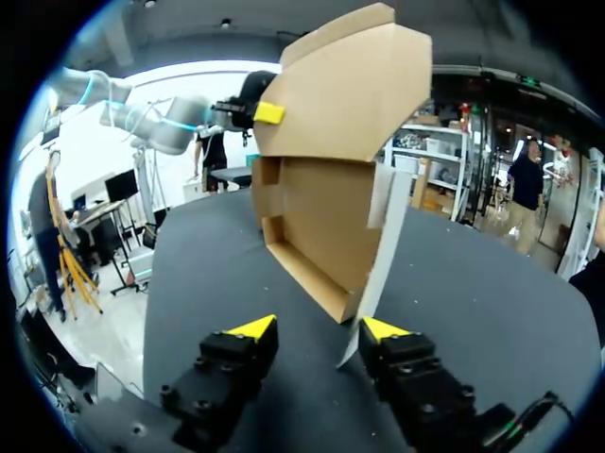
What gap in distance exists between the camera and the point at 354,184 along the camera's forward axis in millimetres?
179

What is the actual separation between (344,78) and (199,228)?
1.319 feet

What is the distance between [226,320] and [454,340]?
0.748ft

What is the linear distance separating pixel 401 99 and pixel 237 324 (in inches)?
8.88

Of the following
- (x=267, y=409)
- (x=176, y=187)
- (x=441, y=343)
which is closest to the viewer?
(x=267, y=409)

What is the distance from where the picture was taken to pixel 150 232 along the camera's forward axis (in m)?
1.205

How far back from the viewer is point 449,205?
2091 millimetres

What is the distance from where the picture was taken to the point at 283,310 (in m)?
0.191

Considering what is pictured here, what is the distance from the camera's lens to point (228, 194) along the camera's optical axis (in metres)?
0.683

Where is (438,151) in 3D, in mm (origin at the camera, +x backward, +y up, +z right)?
(-1966, 1150, 1544)

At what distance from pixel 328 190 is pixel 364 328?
151 mm

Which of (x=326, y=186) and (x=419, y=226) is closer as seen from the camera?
(x=326, y=186)

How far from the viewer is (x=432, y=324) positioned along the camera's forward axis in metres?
0.166

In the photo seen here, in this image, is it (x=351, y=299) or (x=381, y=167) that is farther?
(x=351, y=299)

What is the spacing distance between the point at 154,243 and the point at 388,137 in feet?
5.900

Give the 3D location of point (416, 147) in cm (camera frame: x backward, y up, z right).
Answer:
(-223.0, 129.2, 136.9)

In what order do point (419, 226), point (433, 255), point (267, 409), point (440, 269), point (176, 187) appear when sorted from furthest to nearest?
1. point (176, 187)
2. point (419, 226)
3. point (433, 255)
4. point (440, 269)
5. point (267, 409)

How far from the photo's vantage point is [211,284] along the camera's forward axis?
0.221 metres

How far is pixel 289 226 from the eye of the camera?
12.11 inches

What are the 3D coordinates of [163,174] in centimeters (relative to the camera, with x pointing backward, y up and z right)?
(-214.0, 100.3, -224.5)

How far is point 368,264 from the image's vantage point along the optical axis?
18.4 cm

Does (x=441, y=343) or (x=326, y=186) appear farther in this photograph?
(x=326, y=186)

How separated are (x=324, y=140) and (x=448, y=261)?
0.276 meters
